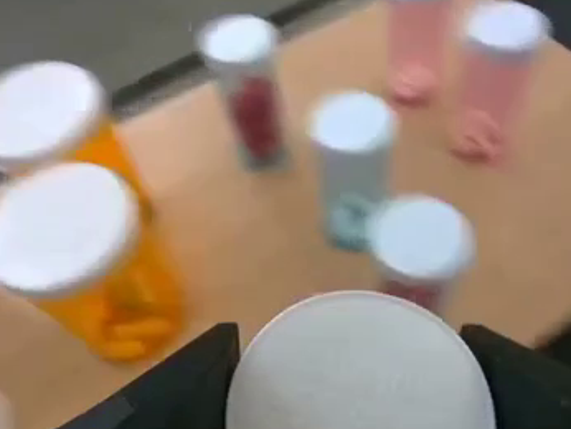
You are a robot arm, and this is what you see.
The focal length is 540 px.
closer to camera (the pink bottle near <507, 27> vs the white cap near <60, 230>):
white cap
real distance the pink bottle near <507, 27> to the white cap near <60, 230> (centimetres):
16
physical length of the pink bottle near <507, 27> (centimetres):
6
